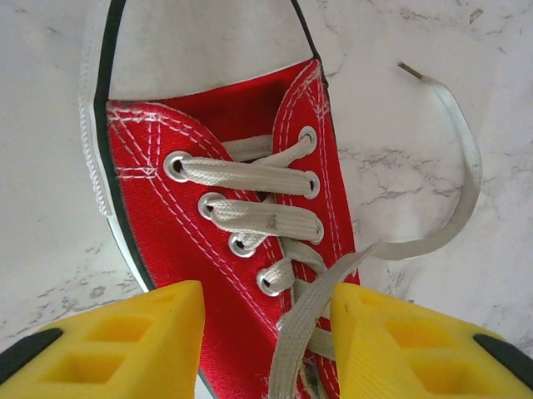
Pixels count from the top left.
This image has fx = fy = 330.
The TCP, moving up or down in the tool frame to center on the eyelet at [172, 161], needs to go 1.3 inches up.
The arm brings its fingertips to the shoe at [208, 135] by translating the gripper 0.7 inches left, 1.6 inches up and 1.0 inches forward.
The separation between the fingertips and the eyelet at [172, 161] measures 2.0 inches.
